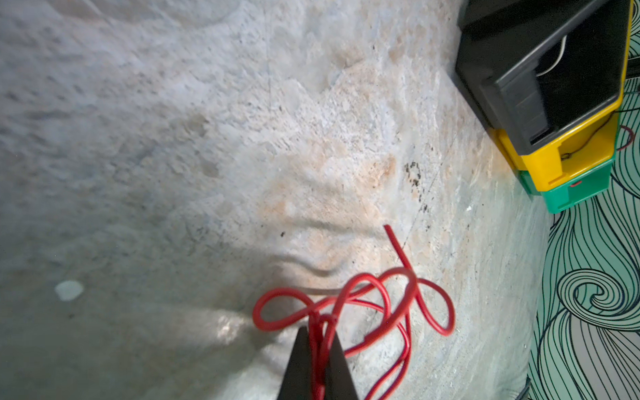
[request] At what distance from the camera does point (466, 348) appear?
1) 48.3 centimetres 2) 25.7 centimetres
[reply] 2) 25.7 centimetres
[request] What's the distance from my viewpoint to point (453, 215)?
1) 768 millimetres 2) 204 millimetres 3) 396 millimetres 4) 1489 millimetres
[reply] 2) 204 millimetres
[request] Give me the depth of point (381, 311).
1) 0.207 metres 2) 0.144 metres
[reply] 2) 0.144 metres
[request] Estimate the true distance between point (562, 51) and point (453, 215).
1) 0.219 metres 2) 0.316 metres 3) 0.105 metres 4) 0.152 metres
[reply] 4) 0.152 metres
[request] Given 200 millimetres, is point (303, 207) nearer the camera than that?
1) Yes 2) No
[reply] 1) Yes
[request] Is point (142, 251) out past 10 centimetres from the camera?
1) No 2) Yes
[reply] 1) No
